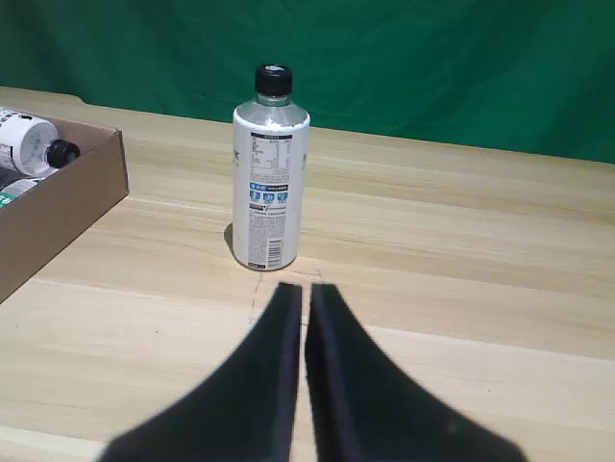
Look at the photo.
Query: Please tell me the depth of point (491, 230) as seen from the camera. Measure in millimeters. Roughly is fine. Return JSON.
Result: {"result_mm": 554}
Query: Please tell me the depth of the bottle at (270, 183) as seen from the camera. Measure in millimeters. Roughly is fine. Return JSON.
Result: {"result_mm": 401}
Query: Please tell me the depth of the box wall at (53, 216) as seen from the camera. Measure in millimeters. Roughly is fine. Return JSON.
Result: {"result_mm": 433}
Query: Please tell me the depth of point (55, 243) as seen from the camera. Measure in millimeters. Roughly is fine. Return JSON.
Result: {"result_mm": 445}
